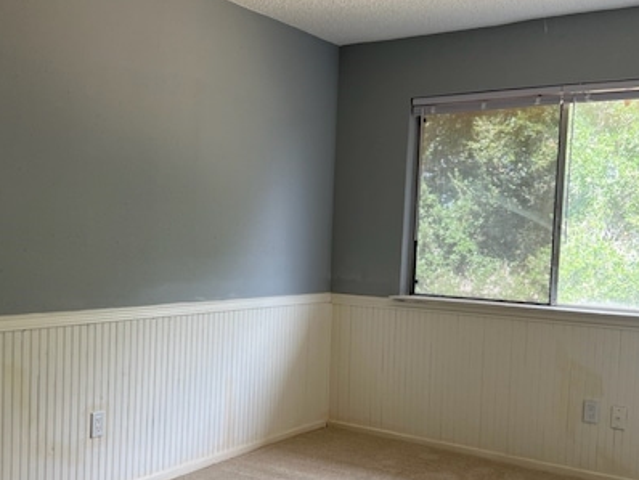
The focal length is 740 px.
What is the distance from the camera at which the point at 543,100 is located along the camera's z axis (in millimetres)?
4057

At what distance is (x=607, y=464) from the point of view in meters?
3.76

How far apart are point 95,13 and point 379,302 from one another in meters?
2.31

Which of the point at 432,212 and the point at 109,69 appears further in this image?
the point at 432,212

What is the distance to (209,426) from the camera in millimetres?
3850

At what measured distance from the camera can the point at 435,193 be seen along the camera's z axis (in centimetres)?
447

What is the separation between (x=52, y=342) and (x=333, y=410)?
2.18 metres

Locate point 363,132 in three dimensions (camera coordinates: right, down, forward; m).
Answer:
(0.28, -0.67, 4.67)

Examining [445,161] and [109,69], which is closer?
[109,69]

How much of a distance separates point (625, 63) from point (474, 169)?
964 mm

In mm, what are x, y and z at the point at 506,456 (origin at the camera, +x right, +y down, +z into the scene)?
(1049, 1215, 4067)

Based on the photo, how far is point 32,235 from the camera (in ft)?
9.77

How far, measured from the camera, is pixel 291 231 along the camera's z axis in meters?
4.41

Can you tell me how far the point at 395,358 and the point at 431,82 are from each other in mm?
1660

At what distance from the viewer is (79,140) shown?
10.4 ft

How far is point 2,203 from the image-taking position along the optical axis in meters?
2.87

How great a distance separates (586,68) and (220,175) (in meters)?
1.98

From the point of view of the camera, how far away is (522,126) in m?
4.15

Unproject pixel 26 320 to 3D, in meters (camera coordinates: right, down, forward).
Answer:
(-1.16, 0.32, 2.93)

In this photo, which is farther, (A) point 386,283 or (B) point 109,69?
(A) point 386,283

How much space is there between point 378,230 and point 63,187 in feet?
6.79
